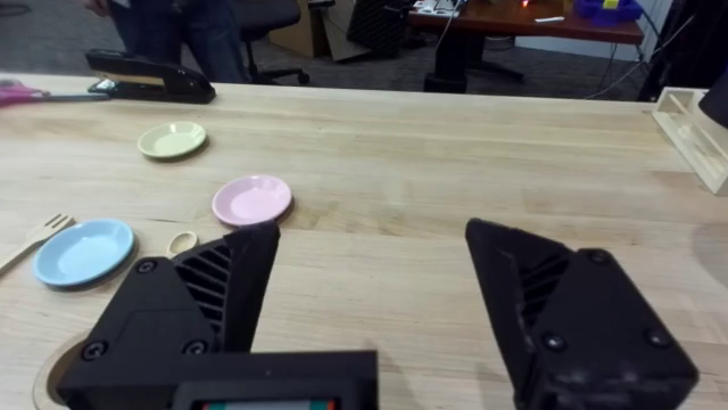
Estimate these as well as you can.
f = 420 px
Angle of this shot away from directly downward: 49 degrees
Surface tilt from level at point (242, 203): 4 degrees
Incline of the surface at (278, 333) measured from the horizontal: 0 degrees
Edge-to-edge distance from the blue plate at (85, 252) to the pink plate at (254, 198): 72 millimetres
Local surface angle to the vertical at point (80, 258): 89 degrees
